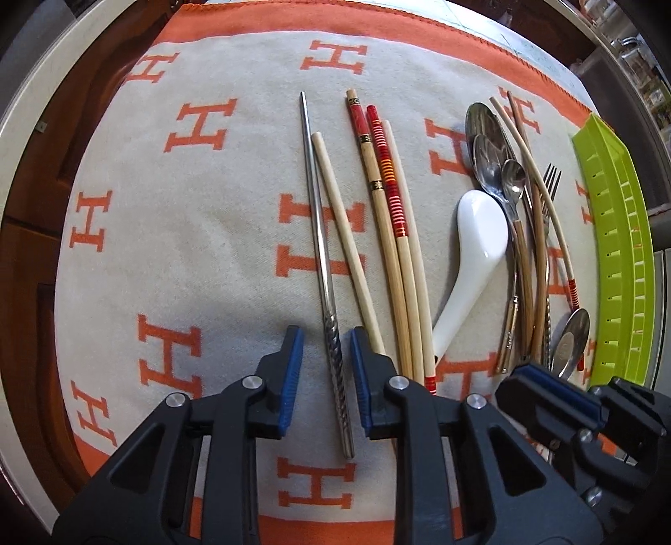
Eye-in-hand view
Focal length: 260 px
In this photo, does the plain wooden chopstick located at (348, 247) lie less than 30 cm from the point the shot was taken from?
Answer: yes
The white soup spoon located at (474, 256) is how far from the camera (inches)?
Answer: 5 in from the camera.
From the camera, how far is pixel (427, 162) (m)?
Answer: 0.14 m, roughly.
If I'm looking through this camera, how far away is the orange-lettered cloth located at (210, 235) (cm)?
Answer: About 12 cm from the camera.
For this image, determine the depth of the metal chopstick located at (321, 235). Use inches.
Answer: The depth is 5 in.
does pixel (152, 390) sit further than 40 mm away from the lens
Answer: yes
